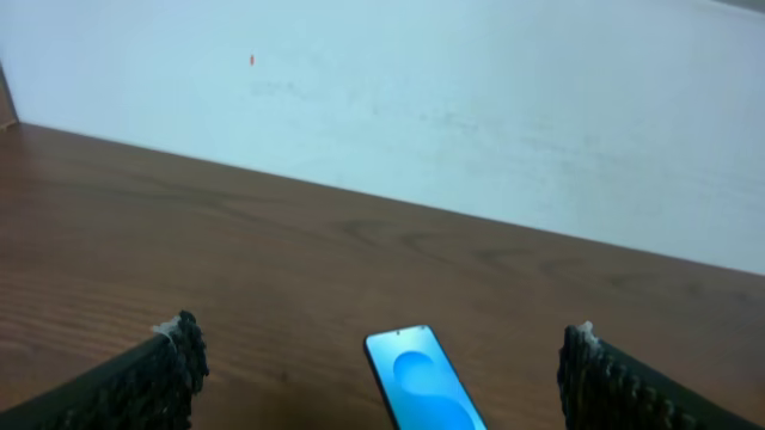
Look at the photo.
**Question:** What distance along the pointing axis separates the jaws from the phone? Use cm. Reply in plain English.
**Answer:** 16.0 centimetres ahead.

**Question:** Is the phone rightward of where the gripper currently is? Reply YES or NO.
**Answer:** YES

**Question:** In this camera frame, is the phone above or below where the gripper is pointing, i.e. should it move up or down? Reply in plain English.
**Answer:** Shift down.

